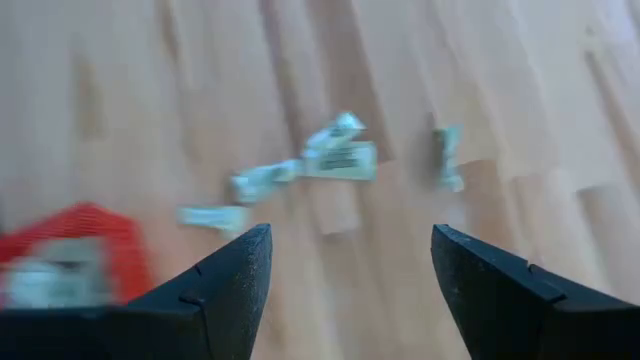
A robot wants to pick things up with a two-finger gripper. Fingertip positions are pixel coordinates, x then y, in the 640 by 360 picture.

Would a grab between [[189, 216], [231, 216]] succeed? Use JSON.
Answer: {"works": false, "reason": "finger_hits_object"}

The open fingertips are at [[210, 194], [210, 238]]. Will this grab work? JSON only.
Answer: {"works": true}

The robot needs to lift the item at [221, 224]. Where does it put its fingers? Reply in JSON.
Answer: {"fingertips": [[210, 251], [218, 182]]}

